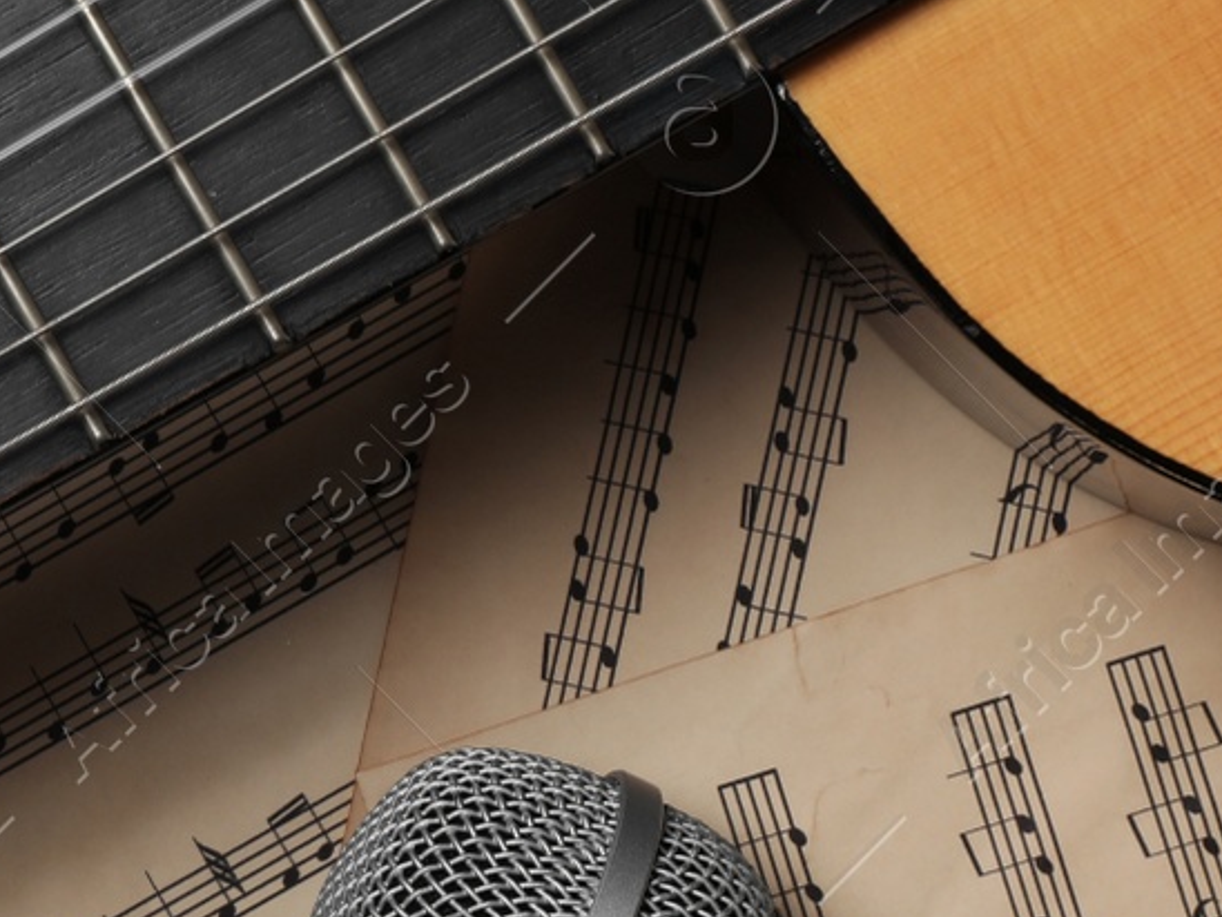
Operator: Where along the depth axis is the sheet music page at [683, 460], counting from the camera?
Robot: ~363 millimeters.
